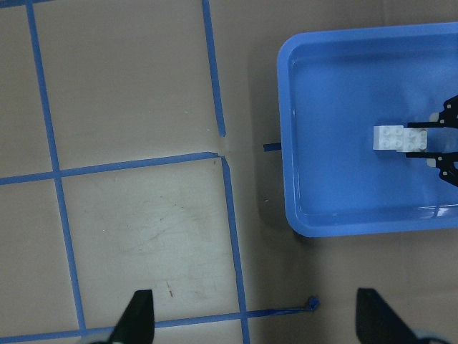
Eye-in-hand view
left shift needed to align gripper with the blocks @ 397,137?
no
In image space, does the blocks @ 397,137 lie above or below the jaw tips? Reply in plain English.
In the camera image, the blocks @ 397,137 is above the jaw tips.
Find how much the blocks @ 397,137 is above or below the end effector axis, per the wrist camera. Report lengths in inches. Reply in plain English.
In the end effector's frame, the blocks @ 397,137's up/down displacement from the approach line is 3 in up.
